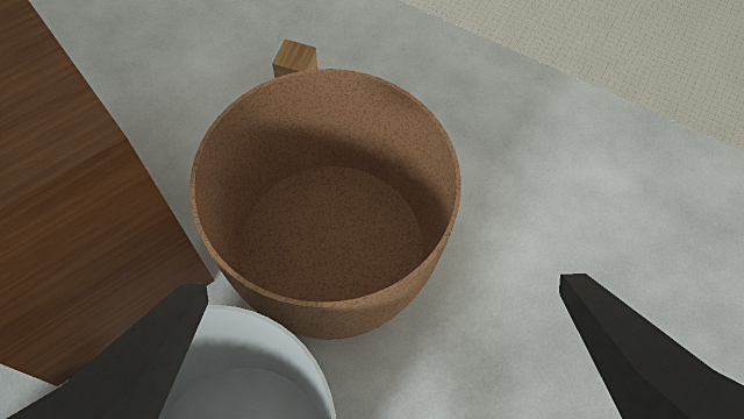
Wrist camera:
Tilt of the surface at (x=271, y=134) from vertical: 4°
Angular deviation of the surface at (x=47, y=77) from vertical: 90°
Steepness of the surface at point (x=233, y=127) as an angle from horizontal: 89°
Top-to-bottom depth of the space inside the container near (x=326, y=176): 7 cm
